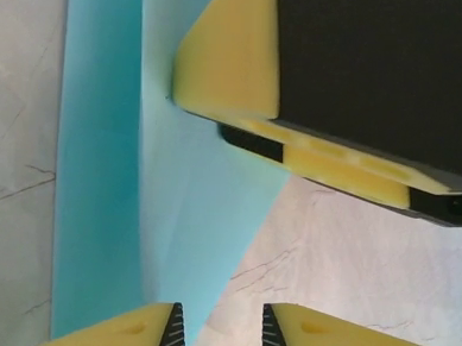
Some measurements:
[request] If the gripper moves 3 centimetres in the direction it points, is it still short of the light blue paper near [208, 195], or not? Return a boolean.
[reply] true
